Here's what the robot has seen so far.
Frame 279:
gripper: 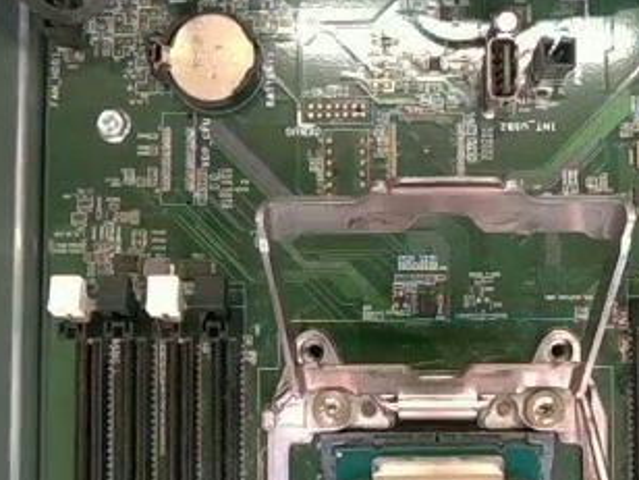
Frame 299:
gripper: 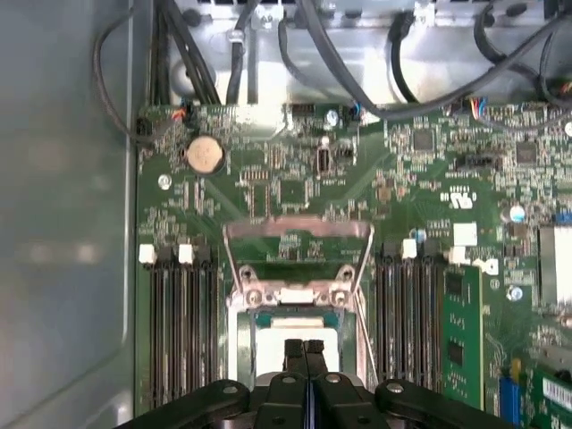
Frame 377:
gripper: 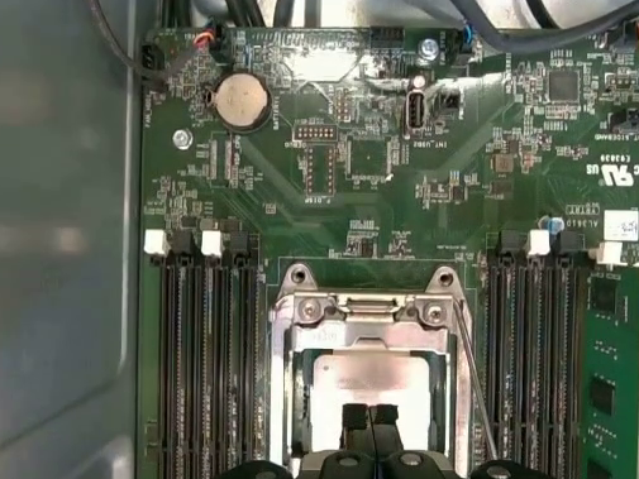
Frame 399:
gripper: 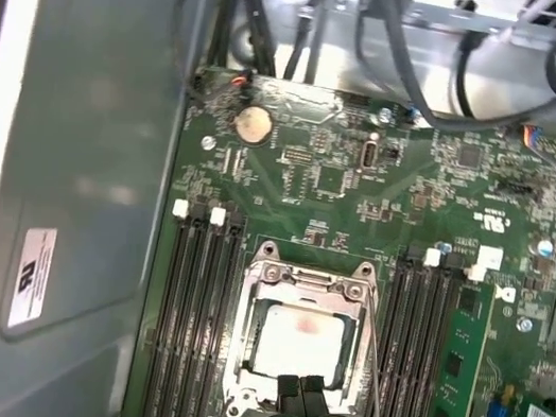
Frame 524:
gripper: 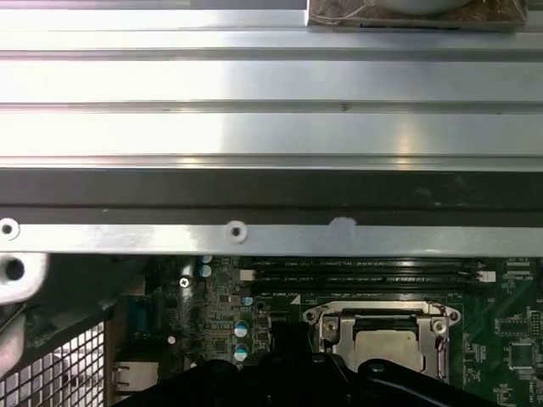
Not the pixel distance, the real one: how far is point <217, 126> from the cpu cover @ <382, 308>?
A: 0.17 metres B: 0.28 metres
A: 0.17 metres
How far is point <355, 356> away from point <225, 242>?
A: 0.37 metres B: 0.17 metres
B: 0.17 metres
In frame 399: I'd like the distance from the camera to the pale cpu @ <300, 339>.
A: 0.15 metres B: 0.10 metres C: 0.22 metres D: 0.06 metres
C: 0.22 metres
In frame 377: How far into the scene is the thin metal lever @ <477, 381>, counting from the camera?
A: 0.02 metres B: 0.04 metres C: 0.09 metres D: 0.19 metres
D: 0.19 metres
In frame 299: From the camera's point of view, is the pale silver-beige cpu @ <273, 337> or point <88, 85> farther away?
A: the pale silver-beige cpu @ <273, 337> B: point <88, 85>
A: the pale silver-beige cpu @ <273, 337>
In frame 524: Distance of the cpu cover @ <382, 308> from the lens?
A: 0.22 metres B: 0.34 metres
A: 0.22 metres
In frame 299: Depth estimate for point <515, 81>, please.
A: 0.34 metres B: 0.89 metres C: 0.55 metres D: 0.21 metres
D: 0.21 metres
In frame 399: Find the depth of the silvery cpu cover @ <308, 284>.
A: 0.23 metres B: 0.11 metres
A: 0.23 metres
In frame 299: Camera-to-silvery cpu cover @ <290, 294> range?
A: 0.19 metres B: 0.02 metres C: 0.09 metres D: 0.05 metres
A: 0.19 metres
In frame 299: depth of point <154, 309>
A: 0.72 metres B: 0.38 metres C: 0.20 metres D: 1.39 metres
C: 0.20 metres
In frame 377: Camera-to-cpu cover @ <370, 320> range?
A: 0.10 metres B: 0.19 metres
B: 0.19 metres
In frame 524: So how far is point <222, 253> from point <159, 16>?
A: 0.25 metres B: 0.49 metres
A: 0.25 metres
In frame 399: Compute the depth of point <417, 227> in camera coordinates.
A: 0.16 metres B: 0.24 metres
B: 0.24 metres
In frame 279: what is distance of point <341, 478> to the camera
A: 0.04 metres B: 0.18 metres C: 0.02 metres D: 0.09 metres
B: 0.18 metres
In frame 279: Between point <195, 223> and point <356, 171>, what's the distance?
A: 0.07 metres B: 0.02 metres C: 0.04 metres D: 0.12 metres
C: 0.04 metres
